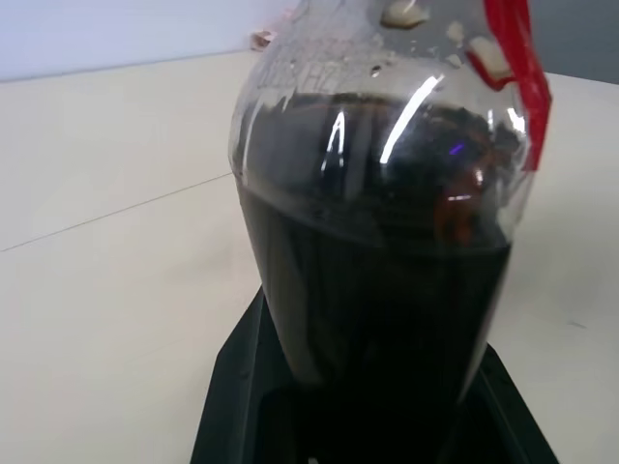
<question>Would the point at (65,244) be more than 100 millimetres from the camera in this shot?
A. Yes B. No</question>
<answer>A.</answer>
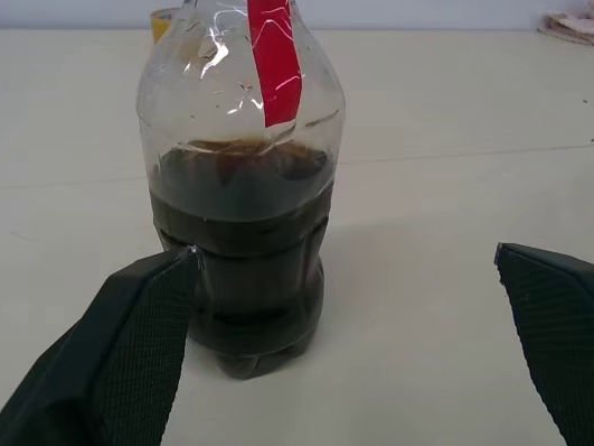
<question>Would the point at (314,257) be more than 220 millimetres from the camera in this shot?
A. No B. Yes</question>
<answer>A.</answer>
